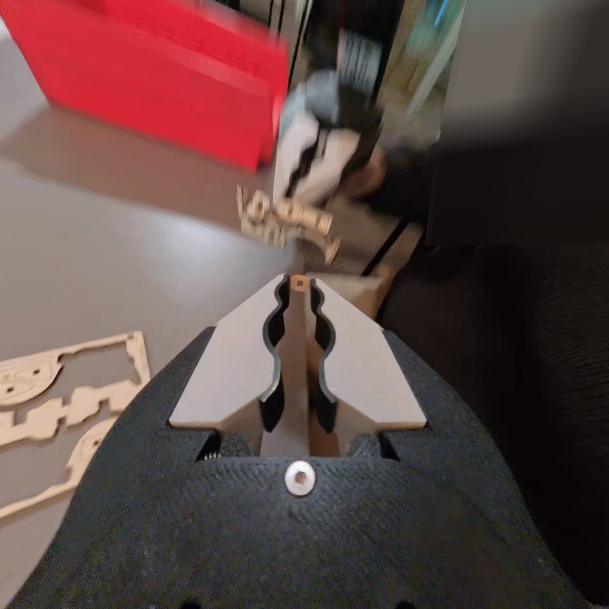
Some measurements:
1. depth check: the red box at 158,75 beyond the part-built wooden model at 283,219?
yes
2. Report the depth value at pixel 238,127. Give it in cm. Round it.
33 cm
3. What depth does the camera see pixel 324,36 at, in cm? Round it.
184 cm
4. the depth at pixel 285,71, in cm? Round it.
43 cm
5. Need depth of pixel 39,255 from the camera. Give it in cm. Round it.
22 cm
6. I'd like to know which is nearer the camera: pixel 42,133 or pixel 513,256.
pixel 513,256
7. Camera-to-pixel 167,108 range, in cm? Round it.
32 cm
